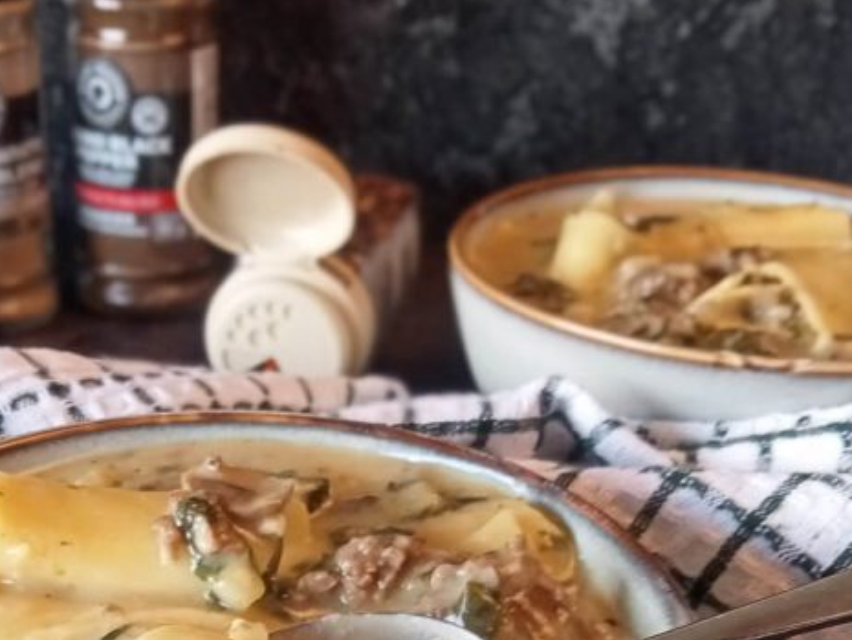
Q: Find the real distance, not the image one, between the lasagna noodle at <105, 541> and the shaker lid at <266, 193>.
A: about 193 millimetres
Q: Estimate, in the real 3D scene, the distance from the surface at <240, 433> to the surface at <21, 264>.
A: about 182 millimetres
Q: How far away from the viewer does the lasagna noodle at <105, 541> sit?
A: about 485 millimetres
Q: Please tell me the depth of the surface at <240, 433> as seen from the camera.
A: about 528 millimetres
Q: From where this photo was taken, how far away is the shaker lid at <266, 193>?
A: about 649 millimetres
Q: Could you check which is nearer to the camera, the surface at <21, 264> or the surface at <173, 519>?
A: the surface at <173, 519>
